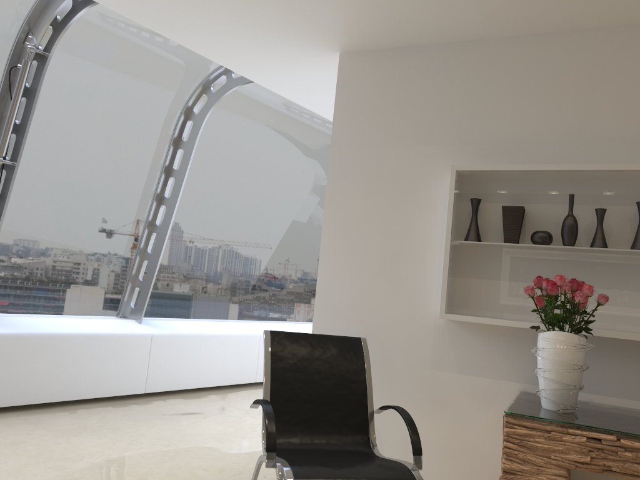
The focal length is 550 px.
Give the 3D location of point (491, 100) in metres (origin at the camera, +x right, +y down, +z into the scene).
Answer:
(1.07, -0.87, 3.46)

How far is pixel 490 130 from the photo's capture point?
3.44m

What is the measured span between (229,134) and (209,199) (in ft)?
2.45

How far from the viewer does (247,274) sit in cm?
694

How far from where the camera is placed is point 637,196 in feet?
9.54

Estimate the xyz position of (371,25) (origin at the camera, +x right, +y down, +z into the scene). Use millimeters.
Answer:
(325, -1355, 3499)

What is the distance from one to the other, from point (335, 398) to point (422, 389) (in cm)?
65

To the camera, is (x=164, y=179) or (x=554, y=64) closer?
(x=554, y=64)

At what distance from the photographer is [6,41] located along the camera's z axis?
4207 millimetres

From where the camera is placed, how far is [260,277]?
7.13m

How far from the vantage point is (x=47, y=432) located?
401cm

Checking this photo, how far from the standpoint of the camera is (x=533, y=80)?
3366 mm

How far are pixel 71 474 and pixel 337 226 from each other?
2.22m

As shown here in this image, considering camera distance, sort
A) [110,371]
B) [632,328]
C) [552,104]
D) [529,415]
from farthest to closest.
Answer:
[110,371]
[552,104]
[632,328]
[529,415]

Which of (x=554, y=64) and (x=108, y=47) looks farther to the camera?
(x=108, y=47)

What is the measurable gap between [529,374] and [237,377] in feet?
12.9

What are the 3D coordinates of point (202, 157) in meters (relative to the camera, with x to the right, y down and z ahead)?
(-1.25, -0.88, 5.90)

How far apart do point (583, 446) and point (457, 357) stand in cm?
106

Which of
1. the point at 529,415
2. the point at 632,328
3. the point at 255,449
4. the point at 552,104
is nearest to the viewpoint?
the point at 529,415

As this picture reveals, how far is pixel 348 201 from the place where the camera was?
3.77 metres

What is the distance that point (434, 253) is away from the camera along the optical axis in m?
3.49

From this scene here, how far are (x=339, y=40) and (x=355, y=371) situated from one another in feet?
7.16

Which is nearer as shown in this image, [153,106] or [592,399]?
[592,399]
